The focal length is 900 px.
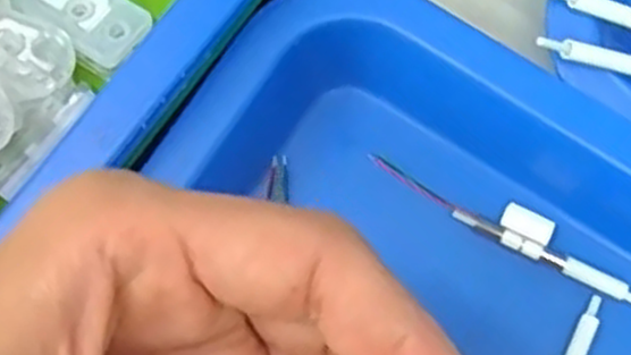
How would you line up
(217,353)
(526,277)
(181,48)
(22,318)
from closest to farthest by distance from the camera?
(22,318), (217,353), (181,48), (526,277)

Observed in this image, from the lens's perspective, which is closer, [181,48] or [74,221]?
[74,221]

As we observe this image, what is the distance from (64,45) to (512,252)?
140mm

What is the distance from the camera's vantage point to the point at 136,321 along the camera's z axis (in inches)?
5.89

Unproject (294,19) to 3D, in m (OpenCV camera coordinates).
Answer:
(-0.006, -0.044, 0.251)

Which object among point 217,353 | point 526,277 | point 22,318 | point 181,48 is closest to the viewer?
point 22,318

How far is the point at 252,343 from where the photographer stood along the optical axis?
16.5 centimetres

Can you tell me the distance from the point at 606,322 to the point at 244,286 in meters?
0.151

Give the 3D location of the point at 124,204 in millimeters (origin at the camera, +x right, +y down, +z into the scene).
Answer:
(-31, 4, 144)

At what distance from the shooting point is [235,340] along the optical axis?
16.2cm

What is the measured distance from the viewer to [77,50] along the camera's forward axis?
0.822 ft

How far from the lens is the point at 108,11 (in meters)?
0.257

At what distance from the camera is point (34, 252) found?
0.143 meters

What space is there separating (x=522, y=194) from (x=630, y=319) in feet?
0.153

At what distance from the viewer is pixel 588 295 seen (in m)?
0.260

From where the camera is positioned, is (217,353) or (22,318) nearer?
(22,318)

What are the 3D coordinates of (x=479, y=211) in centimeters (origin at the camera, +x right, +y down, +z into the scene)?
(4.9, 1.0, 26.7)

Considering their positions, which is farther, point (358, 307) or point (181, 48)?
point (181, 48)

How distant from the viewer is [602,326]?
259 mm

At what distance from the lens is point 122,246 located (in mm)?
142

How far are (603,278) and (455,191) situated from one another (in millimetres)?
49

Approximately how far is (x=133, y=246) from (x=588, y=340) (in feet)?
0.529
